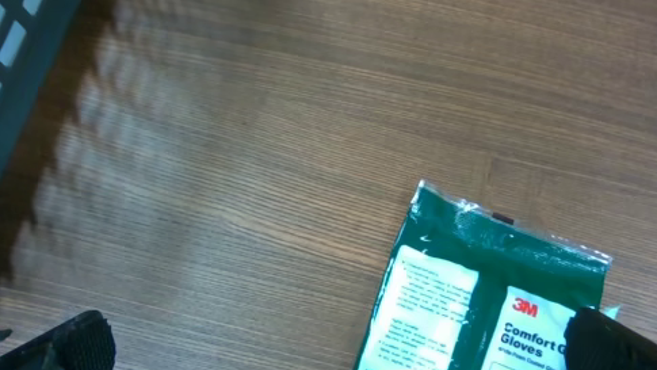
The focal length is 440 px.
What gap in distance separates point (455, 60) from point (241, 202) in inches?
7.31

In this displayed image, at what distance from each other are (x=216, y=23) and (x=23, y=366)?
296 millimetres

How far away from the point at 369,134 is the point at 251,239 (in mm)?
107

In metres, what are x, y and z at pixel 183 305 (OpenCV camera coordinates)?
(-0.091, 0.076, 0.281)

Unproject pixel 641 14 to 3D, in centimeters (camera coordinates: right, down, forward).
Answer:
(24.5, -13.4, 33.1)

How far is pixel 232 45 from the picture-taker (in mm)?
323

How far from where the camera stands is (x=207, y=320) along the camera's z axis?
0.279 meters

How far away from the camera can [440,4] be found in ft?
1.089

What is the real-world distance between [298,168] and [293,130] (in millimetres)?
28

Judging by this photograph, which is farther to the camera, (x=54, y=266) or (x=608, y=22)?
(x=608, y=22)

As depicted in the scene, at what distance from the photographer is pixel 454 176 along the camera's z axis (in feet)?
0.987

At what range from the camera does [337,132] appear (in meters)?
0.308

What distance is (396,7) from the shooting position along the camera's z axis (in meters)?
0.331

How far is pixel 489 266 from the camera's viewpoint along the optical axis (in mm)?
278

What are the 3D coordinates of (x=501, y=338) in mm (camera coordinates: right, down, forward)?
(105, 93, 263)

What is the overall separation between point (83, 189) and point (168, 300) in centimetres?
9.5

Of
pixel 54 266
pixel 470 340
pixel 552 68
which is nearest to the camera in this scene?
pixel 470 340

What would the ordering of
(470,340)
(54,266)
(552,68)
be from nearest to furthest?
1. (470,340)
2. (54,266)
3. (552,68)

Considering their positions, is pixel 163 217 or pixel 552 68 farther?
pixel 552 68

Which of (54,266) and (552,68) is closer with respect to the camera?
(54,266)

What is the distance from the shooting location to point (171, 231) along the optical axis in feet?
0.957

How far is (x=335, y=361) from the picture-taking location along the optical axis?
27.4cm

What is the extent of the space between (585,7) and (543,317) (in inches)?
9.44
